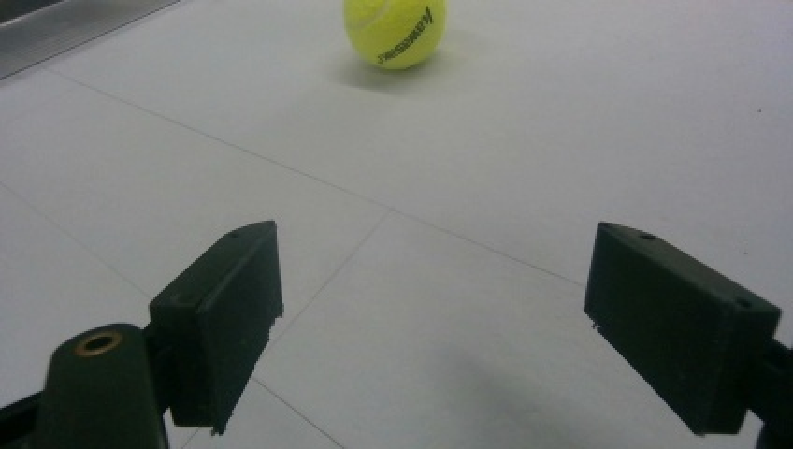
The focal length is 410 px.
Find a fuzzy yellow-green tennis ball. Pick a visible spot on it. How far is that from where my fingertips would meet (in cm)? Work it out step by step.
Where the fingertips would meet: pixel (428, 247), depth: about 11.2 cm
Fuzzy yellow-green tennis ball: pixel (395, 27), depth: about 24.1 cm
Ahead = object depth - fingertip depth = 24.1 - 11.2 = 12.9 cm
Right of the fingertips: about -0.9 cm
Down from the fingertips: about -12.4 cm
Straight-line distance = sqrt(ahead^2 + right^2 + down^2) = sqrt(12.9^2 + (-0.9)^2 + (-12.4)^2) = 17.9 cm
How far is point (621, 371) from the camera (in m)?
0.13
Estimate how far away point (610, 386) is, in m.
0.13
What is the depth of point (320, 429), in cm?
13.0
